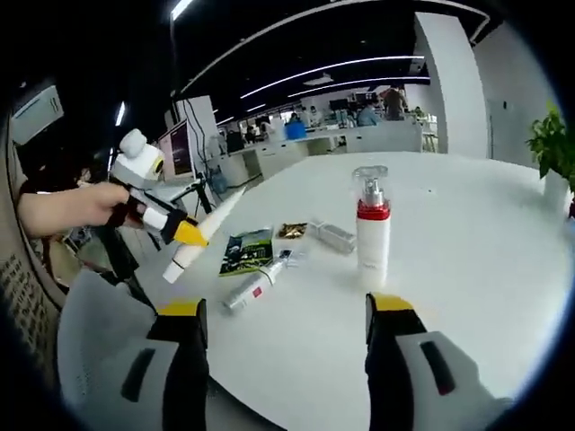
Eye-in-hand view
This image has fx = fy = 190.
Q1. Find the depth of the pump bottle near <372, 235>. Tell me briefly.
A1. The depth of the pump bottle near <372, 235> is 19.4cm.

Q2. Checking: how far is the surface at <292, 273> from my camera right now? Answer in a sentence.
A2. The estimated depth of the surface at <292, 273> from the camera is 31.3cm.

Q3. How do the surface at <373, 131> and the surface at <314, 189> compare, which is closer to the camera? Answer in a sentence.
A3. Of the surface at <314, 189> and the surface at <373, 131>, the one nearer the lens is the surface at <314, 189>.

Q4. Okay, the surface at <407, 76> versus the surface at <280, 339>: which one's closer to the camera? Answer in a sentence.
A4. Measured from the camera, the closer of the surface at <407, 76> and the surface at <280, 339> is the surface at <280, 339>.

